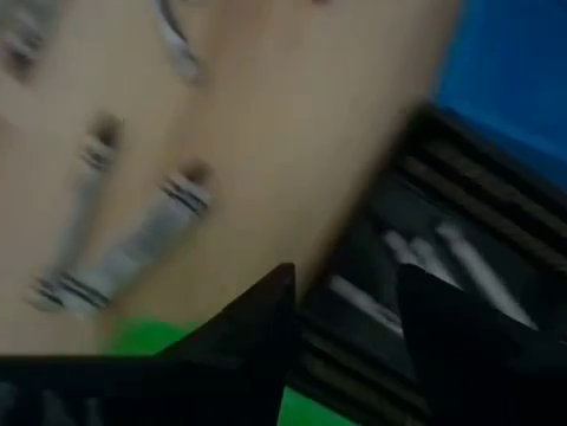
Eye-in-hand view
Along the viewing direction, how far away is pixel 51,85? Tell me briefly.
18.5 cm.
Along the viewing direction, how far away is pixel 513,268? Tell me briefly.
18.7 cm.
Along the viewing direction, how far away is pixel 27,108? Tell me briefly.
18.4 cm.
